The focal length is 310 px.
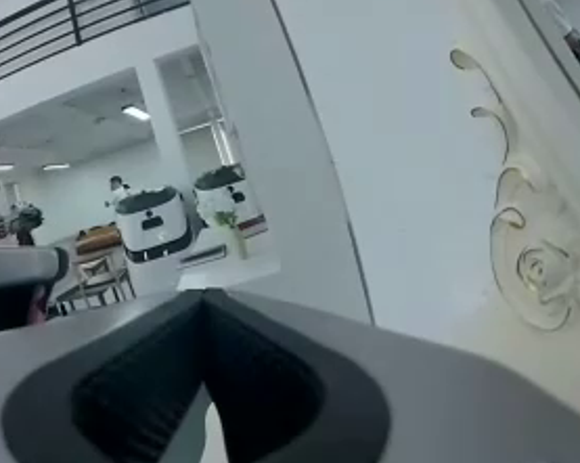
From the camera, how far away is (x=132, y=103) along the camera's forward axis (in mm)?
3519

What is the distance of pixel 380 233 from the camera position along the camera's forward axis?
83.4 centimetres

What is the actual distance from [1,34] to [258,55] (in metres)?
3.846

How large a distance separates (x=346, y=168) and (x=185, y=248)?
70.41 inches

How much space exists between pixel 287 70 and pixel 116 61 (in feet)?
8.408

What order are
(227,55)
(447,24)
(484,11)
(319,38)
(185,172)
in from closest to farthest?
(484,11), (447,24), (319,38), (227,55), (185,172)

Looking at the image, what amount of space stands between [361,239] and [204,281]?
20.67 inches

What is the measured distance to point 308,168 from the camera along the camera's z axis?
977 mm

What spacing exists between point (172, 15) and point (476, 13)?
10.439 feet

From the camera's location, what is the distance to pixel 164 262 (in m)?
2.289

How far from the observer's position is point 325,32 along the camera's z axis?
612 mm

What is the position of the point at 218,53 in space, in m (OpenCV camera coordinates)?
(-0.198, -0.528, 0.826)

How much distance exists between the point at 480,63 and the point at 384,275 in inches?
27.97

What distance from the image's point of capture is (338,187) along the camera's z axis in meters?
1.013

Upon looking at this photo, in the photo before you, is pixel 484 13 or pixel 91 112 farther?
pixel 91 112

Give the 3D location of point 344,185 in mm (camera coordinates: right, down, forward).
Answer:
(166, -134, 975)

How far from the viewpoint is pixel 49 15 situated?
7.381 ft

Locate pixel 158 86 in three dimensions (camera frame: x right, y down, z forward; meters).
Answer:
(-1.228, -1.340, 2.586)

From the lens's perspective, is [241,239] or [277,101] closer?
[277,101]

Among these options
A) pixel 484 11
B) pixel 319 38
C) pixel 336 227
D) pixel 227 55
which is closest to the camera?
pixel 484 11

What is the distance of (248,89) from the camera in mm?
875

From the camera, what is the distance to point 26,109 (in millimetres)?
2440
